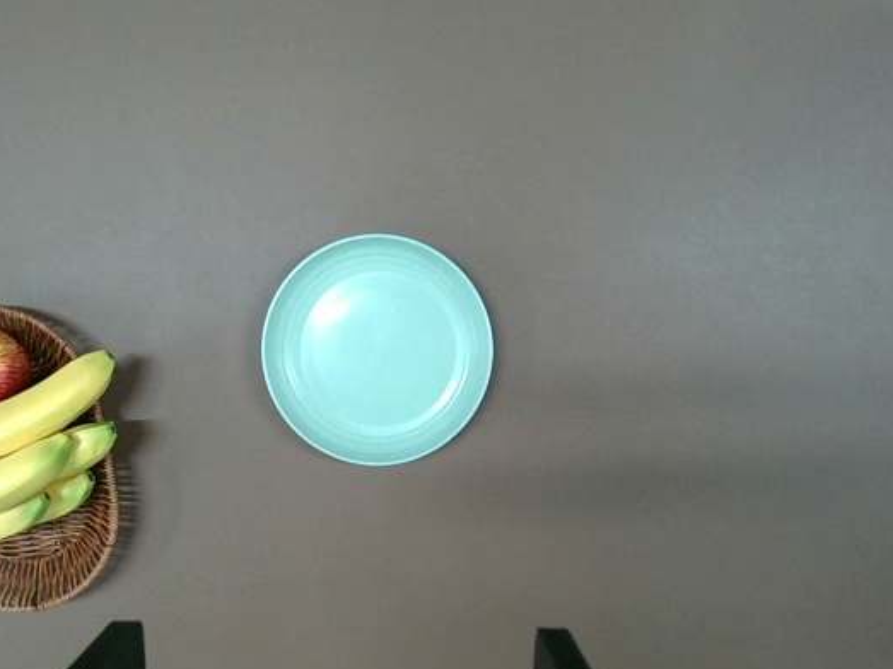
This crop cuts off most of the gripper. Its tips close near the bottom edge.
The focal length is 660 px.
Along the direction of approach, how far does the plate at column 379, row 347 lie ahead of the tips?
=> 42.8 centimeters
